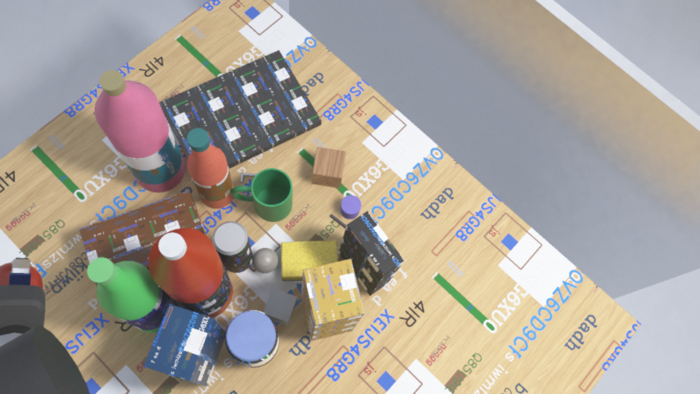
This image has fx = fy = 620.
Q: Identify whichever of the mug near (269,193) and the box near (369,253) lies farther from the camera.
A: the mug
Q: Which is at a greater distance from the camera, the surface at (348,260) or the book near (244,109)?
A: the book near (244,109)
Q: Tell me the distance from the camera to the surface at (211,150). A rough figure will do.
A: 90 centimeters
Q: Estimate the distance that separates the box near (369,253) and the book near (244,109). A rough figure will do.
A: 40 centimeters
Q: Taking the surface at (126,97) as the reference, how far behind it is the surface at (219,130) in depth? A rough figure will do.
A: 28 centimeters
